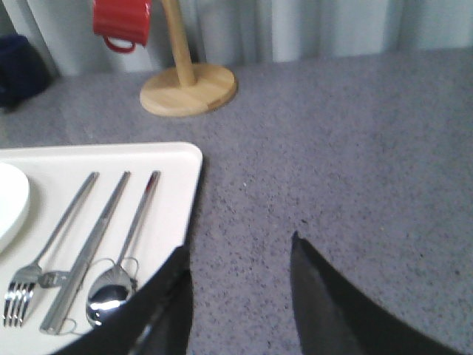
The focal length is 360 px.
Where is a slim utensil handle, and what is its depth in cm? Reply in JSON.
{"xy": [52, 325], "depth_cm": 28.5}
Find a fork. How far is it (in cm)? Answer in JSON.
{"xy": [18, 296], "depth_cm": 30.3}
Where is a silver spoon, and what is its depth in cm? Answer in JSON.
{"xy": [114, 288], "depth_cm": 29.7}
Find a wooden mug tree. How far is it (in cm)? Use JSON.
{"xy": [188, 89], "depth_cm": 55.0}
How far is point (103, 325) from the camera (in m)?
0.072
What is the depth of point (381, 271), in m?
0.295
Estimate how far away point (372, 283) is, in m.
0.288
